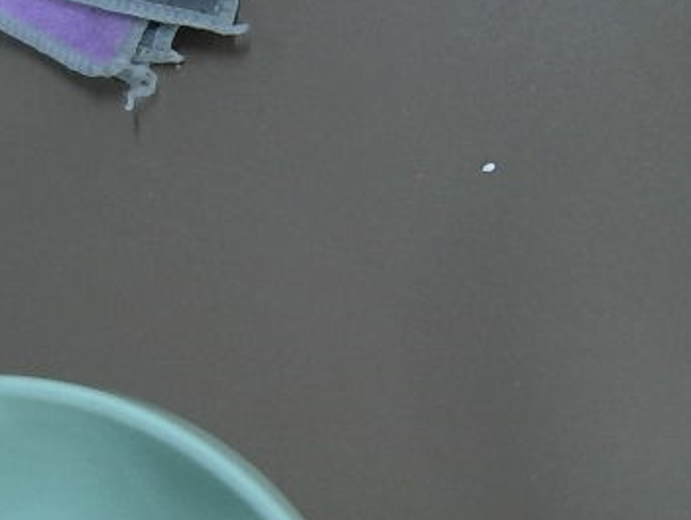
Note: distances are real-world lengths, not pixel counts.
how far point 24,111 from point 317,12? 0.098 m
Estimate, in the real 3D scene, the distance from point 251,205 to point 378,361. 0.060 m
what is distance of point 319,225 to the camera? 0.270 m
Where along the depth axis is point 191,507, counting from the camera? 0.208 m
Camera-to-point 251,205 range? 0.273 m
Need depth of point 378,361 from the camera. 0.267 m
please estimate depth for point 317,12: 0.271 m
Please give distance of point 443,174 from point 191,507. 0.118 m
